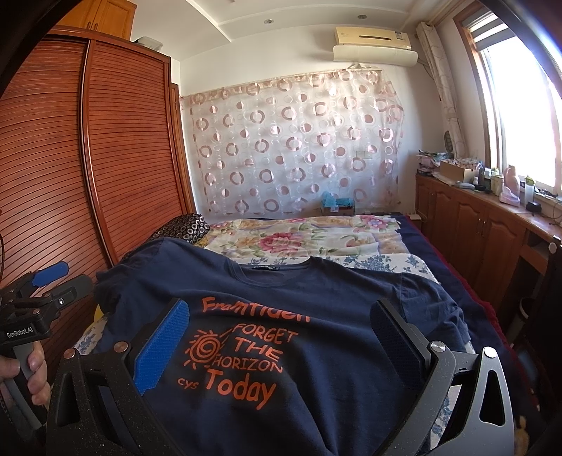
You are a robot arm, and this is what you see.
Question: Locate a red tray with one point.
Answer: I don't see a red tray.

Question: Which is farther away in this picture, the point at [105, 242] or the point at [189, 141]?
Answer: the point at [189, 141]

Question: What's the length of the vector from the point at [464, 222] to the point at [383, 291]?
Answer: 135.0 cm

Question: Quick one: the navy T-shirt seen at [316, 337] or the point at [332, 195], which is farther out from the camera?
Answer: the point at [332, 195]

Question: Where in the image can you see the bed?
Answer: [372, 261]

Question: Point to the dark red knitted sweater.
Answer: I can't find the dark red knitted sweater in this picture.

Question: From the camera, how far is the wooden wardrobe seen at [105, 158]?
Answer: 69.8 cm

